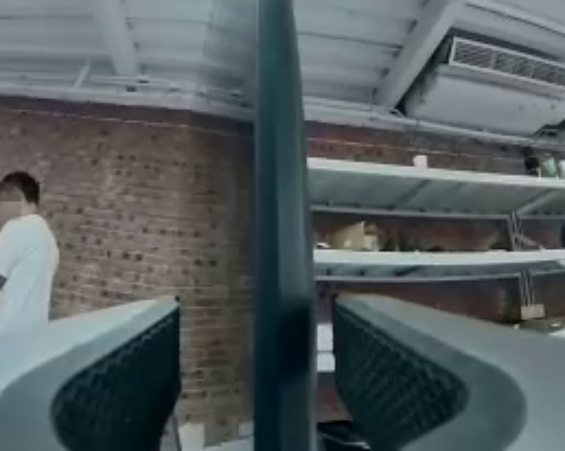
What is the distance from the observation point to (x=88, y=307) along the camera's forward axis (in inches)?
69.77

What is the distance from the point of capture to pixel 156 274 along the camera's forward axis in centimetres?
188.6

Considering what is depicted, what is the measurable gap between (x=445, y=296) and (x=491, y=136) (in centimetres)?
132.0

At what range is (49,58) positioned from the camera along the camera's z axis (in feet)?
6.805

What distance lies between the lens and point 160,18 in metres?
1.779

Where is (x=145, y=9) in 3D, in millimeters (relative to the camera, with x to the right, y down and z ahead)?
(-881, -1348, 1701)

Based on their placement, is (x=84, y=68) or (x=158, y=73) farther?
(x=158, y=73)

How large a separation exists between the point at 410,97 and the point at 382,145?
42.9cm

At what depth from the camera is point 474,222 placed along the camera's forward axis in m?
2.255

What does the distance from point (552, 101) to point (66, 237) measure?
138.68 inches

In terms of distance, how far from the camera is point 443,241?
2.182 meters

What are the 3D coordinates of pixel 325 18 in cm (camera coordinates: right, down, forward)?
(29.0, -127.5, 179.1)

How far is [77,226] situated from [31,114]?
101.4 cm

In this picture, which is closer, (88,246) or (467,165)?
(88,246)

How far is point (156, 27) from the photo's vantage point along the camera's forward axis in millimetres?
1845

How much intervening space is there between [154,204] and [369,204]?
1340 millimetres

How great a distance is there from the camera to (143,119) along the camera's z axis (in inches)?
83.31

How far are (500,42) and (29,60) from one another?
12.165 ft

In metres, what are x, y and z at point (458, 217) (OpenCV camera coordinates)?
(1.240, -0.013, 2.236)

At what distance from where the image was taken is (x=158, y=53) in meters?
2.089

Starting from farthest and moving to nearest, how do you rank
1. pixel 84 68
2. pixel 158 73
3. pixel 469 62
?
pixel 158 73, pixel 84 68, pixel 469 62

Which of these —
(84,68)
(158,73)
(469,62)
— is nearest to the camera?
(469,62)

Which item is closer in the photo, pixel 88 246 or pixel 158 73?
pixel 88 246
